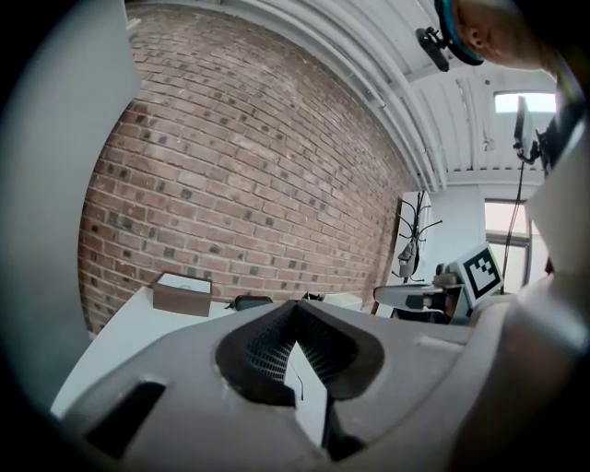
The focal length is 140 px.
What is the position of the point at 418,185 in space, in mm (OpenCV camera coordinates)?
(2173, -833, 1928)

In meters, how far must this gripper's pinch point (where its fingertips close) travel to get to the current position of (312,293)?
0.784

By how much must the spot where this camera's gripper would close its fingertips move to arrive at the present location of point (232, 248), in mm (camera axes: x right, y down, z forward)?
(-273, 14, 451)

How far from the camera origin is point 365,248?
3.518ft

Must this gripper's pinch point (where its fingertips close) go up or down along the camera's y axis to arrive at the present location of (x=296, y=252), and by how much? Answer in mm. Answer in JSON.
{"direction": "down", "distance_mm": 49}

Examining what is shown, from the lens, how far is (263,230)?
2.049 feet

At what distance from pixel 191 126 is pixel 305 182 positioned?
1.954 ft

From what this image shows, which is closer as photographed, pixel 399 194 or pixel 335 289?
pixel 335 289

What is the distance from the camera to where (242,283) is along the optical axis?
23.36 inches

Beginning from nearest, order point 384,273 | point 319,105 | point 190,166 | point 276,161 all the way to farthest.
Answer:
point 190,166
point 276,161
point 319,105
point 384,273

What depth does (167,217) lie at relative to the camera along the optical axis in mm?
417

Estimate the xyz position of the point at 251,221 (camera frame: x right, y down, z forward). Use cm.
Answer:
(-19.2, -4.8, 59.2)

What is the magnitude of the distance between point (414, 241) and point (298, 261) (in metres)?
0.946

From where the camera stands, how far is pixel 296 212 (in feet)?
2.311

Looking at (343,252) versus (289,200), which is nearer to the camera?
(289,200)

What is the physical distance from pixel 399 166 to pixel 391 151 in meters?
0.262

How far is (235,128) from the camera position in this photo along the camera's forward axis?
50.5 cm

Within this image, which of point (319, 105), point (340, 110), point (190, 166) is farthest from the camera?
point (340, 110)

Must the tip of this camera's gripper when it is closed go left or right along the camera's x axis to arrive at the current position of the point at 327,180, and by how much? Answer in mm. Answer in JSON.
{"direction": "right", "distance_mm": 187}

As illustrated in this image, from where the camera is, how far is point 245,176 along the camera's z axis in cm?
55.9

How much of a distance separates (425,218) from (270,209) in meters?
1.457

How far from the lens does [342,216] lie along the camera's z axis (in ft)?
2.915

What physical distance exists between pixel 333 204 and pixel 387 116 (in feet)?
4.225

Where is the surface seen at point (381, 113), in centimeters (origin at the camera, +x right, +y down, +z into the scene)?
(90.1, -124.9, 105.5)

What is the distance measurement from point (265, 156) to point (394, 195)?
142.0 centimetres

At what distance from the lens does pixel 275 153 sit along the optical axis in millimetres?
614
